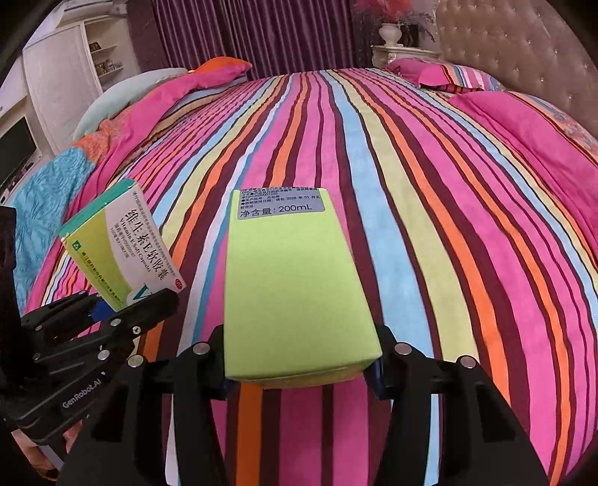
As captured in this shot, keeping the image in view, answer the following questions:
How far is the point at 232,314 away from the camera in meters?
0.071

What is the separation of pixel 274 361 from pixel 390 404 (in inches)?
3.98

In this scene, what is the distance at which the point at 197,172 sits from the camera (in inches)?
12.94

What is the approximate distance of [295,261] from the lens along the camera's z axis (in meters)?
0.084

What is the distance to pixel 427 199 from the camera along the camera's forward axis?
0.711ft

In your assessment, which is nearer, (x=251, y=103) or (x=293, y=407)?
(x=293, y=407)

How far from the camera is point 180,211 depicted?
270 mm

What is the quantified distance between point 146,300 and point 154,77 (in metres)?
0.957

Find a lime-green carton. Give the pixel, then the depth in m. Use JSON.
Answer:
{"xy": [295, 283], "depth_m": 0.078}

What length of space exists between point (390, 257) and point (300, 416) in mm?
137

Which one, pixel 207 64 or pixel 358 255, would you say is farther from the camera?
pixel 207 64

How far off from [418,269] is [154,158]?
1.902 feet

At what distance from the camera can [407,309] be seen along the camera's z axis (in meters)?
0.148

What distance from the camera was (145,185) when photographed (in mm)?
352

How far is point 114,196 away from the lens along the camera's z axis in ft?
0.281

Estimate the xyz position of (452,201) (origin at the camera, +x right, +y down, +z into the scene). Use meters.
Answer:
(0.166, -0.049, 0.211)

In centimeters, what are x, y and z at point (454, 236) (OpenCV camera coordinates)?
(14.2, -0.9, 18.1)

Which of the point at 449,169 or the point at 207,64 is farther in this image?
the point at 207,64
